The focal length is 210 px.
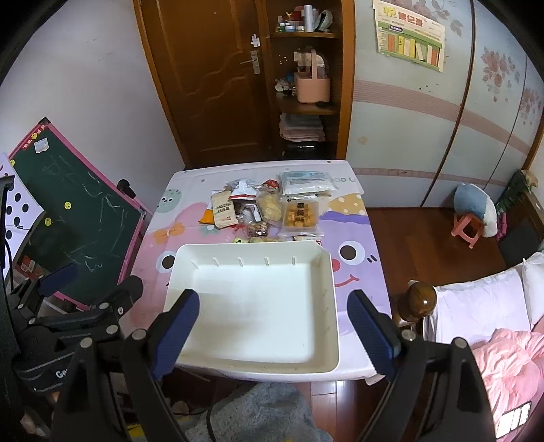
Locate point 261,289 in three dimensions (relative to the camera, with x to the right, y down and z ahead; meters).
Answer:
(-0.023, 0.118, 0.430)

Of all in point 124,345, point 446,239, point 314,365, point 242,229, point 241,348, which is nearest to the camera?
point 124,345

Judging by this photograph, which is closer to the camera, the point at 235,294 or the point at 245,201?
the point at 235,294

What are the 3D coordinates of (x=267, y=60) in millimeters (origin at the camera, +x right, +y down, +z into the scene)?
(-38, -1178, 1044)

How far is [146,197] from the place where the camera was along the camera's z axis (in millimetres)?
1231

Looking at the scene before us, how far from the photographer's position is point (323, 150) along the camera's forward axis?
4.093ft

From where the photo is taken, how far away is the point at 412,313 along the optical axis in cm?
47.3

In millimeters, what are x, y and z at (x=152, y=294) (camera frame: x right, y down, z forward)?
(-301, 152, 442)

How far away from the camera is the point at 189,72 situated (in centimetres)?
108.3

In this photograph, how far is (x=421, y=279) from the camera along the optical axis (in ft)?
3.368

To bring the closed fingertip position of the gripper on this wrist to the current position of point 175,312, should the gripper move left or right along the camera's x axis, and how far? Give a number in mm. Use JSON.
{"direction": "left", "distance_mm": 51}

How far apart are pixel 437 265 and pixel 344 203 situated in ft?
3.558

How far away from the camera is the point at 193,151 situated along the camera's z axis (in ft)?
5.505

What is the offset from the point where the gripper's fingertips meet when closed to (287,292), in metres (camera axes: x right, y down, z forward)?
(0.030, 0.086, 0.292)

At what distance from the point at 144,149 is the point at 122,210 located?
72.3 cm

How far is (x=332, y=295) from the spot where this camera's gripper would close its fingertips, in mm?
236

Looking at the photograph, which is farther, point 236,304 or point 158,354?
point 236,304

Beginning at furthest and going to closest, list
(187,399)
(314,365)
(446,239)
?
1. (446,239)
2. (187,399)
3. (314,365)

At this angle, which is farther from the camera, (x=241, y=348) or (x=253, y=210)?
(x=253, y=210)

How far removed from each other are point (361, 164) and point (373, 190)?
0.820ft

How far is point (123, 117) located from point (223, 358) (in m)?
1.364

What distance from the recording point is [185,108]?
4.377ft

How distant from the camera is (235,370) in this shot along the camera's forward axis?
28.0cm

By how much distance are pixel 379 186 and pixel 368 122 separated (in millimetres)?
480

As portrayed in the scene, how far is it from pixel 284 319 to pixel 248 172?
1.571 feet

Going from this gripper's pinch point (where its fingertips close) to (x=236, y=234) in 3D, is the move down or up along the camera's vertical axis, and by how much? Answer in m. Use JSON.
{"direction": "up", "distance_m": 0.037}

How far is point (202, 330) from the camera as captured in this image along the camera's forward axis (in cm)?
38.3
